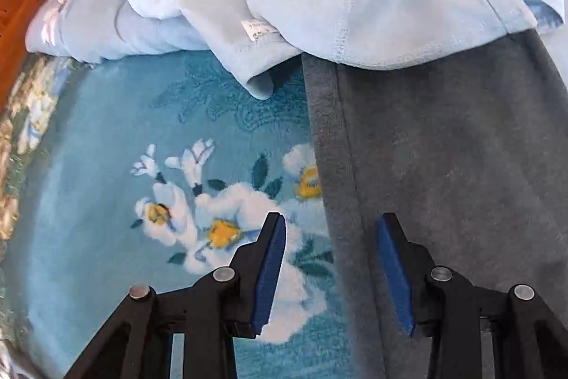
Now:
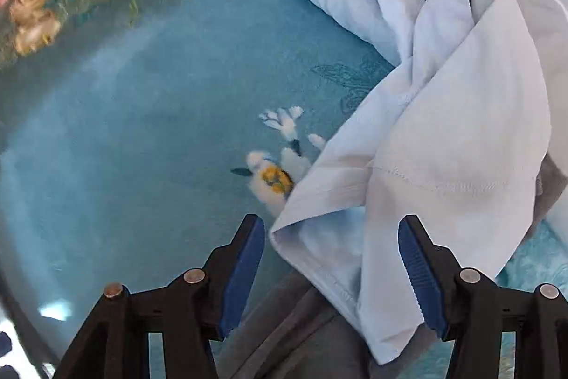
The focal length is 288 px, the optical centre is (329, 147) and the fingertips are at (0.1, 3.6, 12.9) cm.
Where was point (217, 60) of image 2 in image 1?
[98, 151]
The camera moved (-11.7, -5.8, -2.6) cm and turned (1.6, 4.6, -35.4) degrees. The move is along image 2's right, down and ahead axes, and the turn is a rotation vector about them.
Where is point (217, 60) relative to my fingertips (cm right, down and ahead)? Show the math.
Match in image 1: (98, 151)
Lens distortion: too large to triangulate
Estimated depth ≈ 23.4 cm
Right of the camera ≈ -10.0 cm
Down from the camera ≈ -7.7 cm
Offset = (right, down, depth) - fingertips = (-10.0, -7.7, 23.4) - (0.1, 3.6, 12.9) = (-10.1, -11.3, 10.5) cm
If I closed now, would that point be between the fingertips? no
